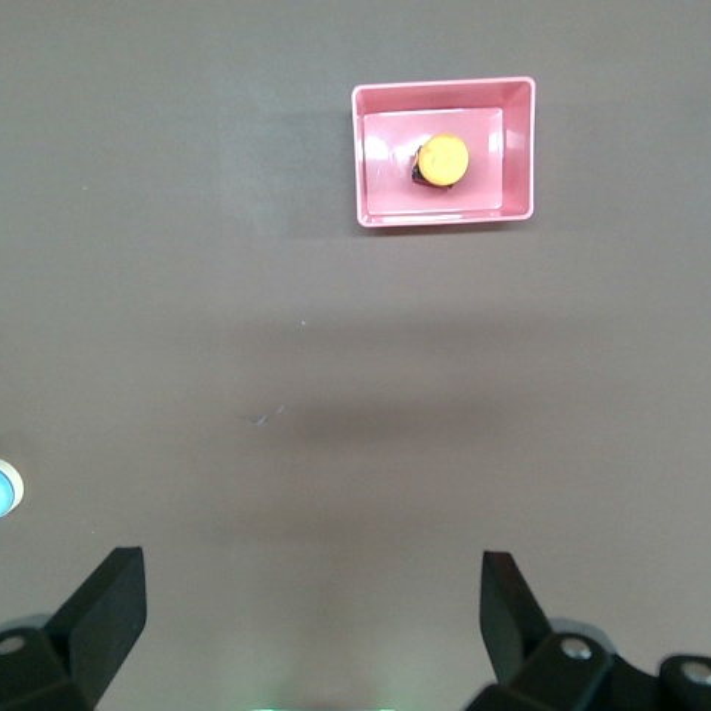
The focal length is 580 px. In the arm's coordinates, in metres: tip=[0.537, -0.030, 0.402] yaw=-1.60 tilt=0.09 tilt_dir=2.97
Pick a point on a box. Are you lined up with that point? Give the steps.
Box: at (514, 148)
Spot straight below the gripper: (346, 335)
Offset right in the picture ≈ 0.148 m
Offset up in the picture ≈ 0.168 m
Picture right, in the arm's axes = (cos(yaw), sin(yaw)) = (cos(-1.60), sin(-1.60)) = (-0.029, -1.000)
Picture up, in the arm's axes = (-sin(yaw), cos(yaw)) = (1.000, -0.029)
Move = offset right × picture right + offset up × picture up = 0.148 × (-0.029, -1.000) + 0.168 × (1.000, -0.029) = (0.164, -0.153) m
New position = tip + move = (0.537, -0.030) + (0.164, -0.153) = (0.701, -0.183) m
Length of the move = √(0.164² + (-0.153)²) = 0.224 m
Lined up (within 0.02 m)? 0.224 ≥ 0.02, so no
